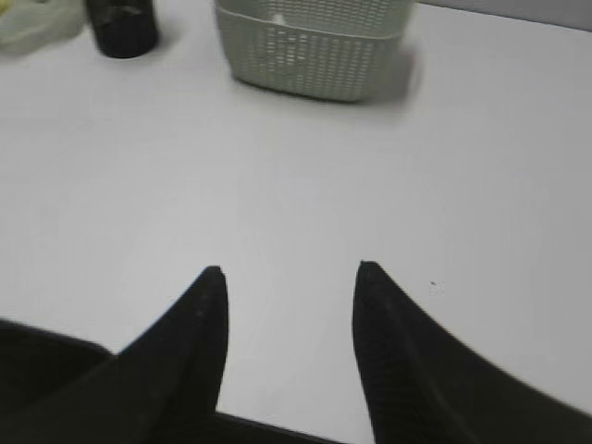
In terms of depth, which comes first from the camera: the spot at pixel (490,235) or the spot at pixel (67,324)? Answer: The spot at pixel (67,324)
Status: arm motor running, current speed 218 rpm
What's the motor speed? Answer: 218 rpm
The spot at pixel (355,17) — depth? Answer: 54.3 centimeters
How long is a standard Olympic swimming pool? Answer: 50 metres
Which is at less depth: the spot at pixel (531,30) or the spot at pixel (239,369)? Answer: The spot at pixel (239,369)
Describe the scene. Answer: A mostly empty pale table is seen from above, with two dark gripper fingers reaching in from the bottom. At the far edge are a grey-green basket with a perforated side, a dark cylindrical object and something yellowish at the left corner. The far objects are out of focus and cut off by the top of the photo.
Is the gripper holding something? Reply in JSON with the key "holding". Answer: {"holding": false}
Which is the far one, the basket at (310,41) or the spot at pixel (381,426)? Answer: The basket at (310,41)
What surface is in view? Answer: A plain white tabletop
